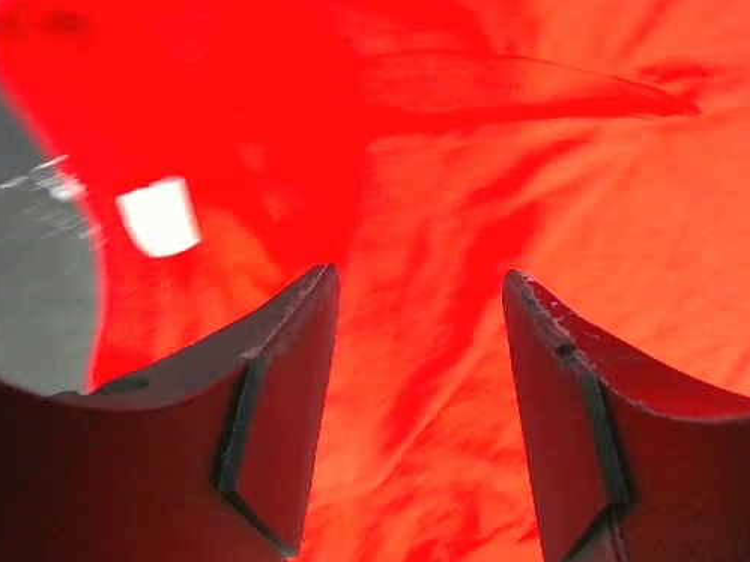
Is the white label at a distance of less than 6.4 cm from the tips of the gripper fingers? Answer yes or no.
Answer:
no
